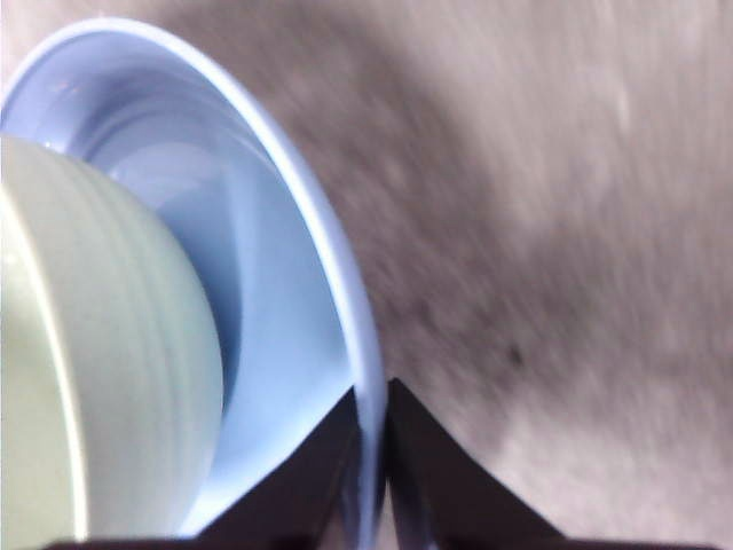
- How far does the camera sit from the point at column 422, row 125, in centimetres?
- 12.7 centimetres
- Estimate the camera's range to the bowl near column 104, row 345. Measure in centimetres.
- 9.9 centimetres
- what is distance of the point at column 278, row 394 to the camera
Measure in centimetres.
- 14.6 centimetres
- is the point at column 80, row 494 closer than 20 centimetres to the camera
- yep
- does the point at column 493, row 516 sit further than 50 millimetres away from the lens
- yep
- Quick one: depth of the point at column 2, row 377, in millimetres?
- 168 millimetres
